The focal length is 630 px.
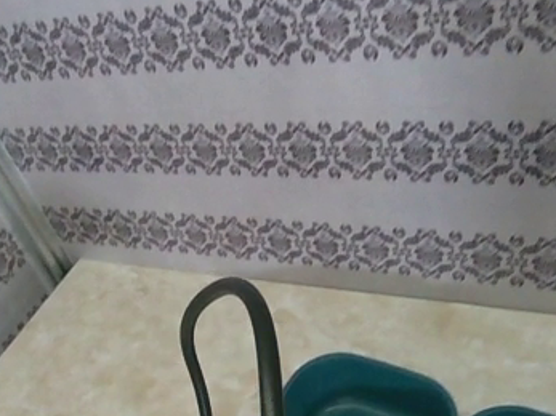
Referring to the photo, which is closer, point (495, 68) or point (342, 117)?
point (495, 68)

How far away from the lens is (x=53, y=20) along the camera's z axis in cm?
66.8

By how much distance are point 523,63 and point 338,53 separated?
15.7cm

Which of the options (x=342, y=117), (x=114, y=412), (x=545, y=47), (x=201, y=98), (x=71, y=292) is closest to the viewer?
(x=545, y=47)

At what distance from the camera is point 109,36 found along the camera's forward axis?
2.152 ft

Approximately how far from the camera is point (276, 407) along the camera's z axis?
0.089m

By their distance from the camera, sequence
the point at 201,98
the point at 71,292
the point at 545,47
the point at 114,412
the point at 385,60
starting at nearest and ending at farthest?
the point at 545,47 < the point at 385,60 < the point at 201,98 < the point at 114,412 < the point at 71,292

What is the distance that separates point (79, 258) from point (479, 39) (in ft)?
2.217

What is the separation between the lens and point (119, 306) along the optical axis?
0.848 m

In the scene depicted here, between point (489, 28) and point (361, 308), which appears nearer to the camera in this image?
point (489, 28)

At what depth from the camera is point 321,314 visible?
2.462ft

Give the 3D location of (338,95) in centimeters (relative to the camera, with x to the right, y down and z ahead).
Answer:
(5.8, -10.7, 60.4)

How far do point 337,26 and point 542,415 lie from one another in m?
0.372

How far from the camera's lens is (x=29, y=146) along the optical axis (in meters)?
0.822

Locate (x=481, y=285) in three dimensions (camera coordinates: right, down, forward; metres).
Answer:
(0.221, 0.085, 0.689)

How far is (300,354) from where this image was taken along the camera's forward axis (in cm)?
71.1

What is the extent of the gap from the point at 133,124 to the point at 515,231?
43.0 cm

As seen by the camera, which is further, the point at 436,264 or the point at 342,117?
the point at 436,264

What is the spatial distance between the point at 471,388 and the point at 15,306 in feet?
2.131

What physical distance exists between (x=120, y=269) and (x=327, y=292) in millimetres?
319

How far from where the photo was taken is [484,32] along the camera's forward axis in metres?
0.514

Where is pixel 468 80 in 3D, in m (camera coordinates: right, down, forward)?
(0.163, -0.109, 0.545)

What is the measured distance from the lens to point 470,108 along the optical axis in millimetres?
562
